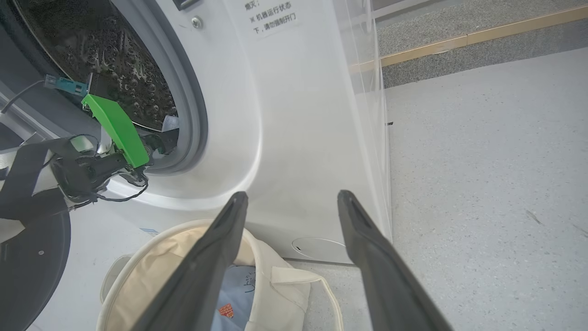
Does the camera see point [353, 246] at a greater distance than point [59, 158]?

no

How far from the camera would you say point [46, 273] is in cm? Leave out the unit.

37.3

How far into the scene is point [285, 10], counting from the camera in cm? Leave out the unit.

13.3

